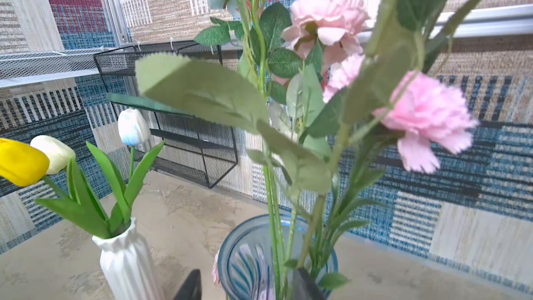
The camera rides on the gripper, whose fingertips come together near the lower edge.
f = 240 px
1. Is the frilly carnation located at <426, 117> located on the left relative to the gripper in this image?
no
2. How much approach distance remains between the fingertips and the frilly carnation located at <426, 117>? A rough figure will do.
around 40 millimeters
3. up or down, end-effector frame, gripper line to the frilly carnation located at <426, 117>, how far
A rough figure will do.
up by 53 millimeters
